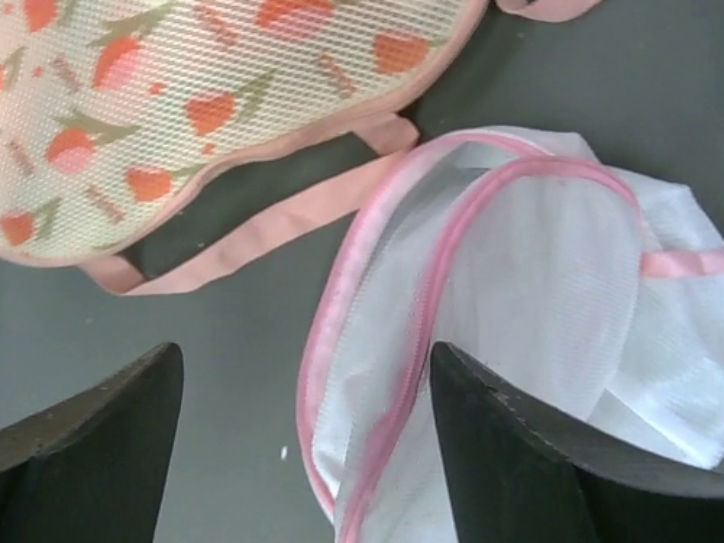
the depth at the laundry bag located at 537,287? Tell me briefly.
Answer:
Maybe 19.5 cm.
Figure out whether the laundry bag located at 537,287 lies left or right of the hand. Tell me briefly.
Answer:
Pretty sure it's right.
